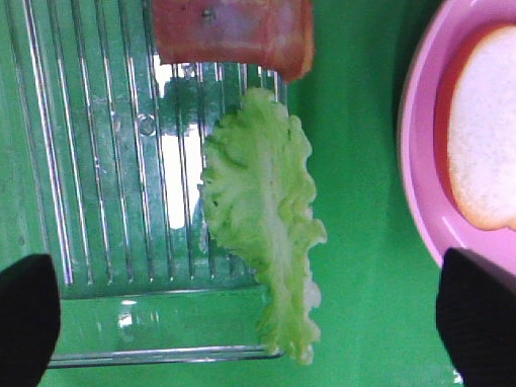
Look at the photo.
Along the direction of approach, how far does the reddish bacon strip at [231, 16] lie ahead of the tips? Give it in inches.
Looks like 5.6 inches.
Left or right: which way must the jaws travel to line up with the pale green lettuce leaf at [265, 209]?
Confirmed: right.
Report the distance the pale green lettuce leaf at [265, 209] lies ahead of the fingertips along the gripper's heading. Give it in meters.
Roughly 0.118 meters ahead of the tips.
